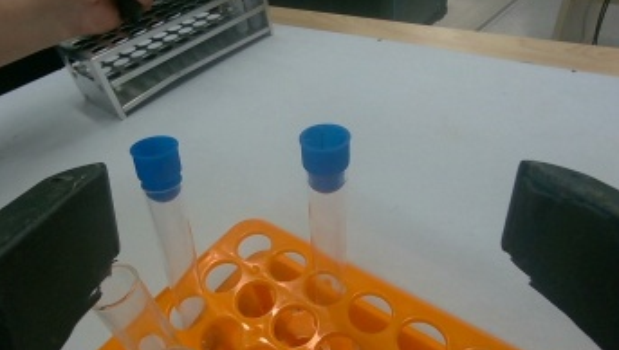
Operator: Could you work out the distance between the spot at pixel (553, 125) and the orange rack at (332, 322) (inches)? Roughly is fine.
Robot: 10
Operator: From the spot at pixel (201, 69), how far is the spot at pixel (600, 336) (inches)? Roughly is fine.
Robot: 19
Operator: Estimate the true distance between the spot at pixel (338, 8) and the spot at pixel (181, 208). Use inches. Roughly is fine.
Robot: 65
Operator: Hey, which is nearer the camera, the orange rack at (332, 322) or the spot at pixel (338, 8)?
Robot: orange rack at (332, 322)
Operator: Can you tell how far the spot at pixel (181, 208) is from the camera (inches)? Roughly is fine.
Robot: 6
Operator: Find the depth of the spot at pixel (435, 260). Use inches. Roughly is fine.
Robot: 9
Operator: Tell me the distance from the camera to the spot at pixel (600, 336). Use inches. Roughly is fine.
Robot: 3
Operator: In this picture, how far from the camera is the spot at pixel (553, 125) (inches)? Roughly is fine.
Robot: 12
